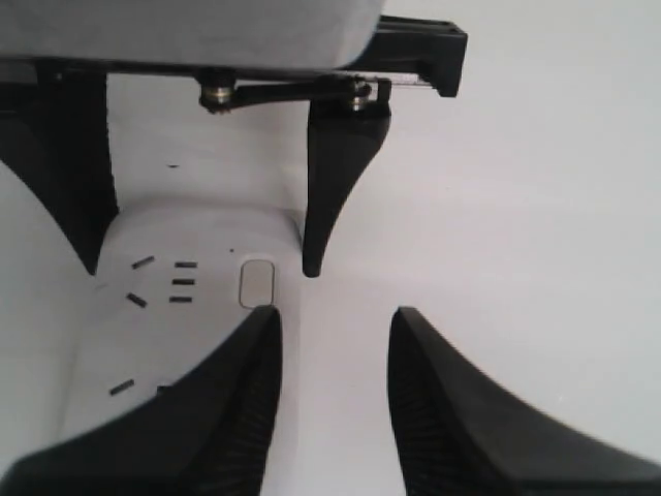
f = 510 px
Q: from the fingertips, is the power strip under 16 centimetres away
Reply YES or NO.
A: YES
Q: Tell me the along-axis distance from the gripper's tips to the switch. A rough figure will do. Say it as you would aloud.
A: Six centimetres
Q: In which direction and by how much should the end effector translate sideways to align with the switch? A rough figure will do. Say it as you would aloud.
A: Three centimetres to the left
